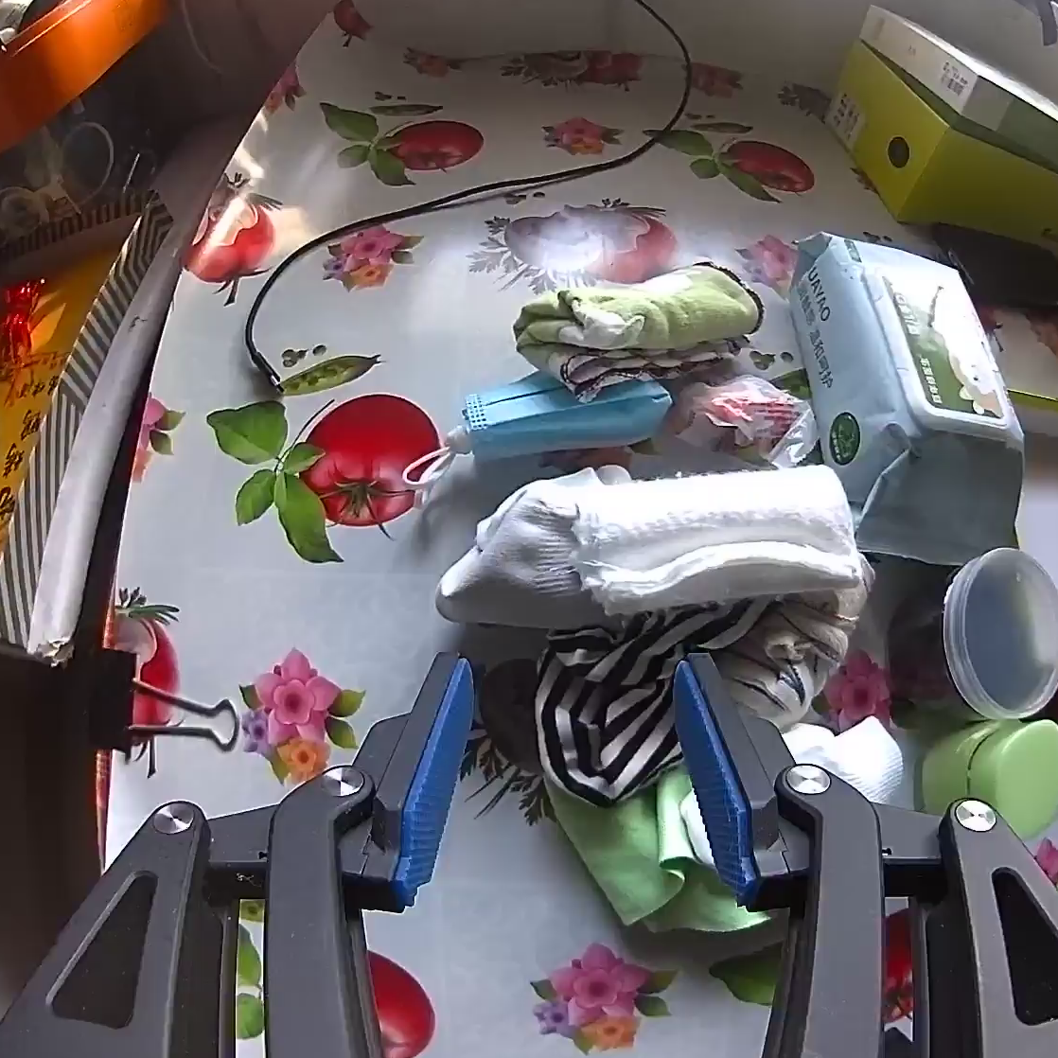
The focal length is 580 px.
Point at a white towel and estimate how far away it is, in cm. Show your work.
Position in the image: (721, 537)
Edges: (710, 475), (723, 602)
Size in the image = sqrt((723 - 710)^2 + (602 - 475)^2) = 128 px
True size: about 4.4 cm
Depth = focal length * true size / size in the image = 580 * 4.4 / 128 = 19.9 cm
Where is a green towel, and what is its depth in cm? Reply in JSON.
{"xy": [690, 307], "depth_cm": 23.2}
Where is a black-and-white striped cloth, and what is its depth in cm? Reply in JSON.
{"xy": [606, 721], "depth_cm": 19.3}
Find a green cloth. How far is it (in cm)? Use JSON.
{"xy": [637, 854], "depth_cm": 18.7}
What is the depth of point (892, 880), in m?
0.061
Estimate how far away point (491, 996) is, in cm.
18.2
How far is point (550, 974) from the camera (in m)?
0.187
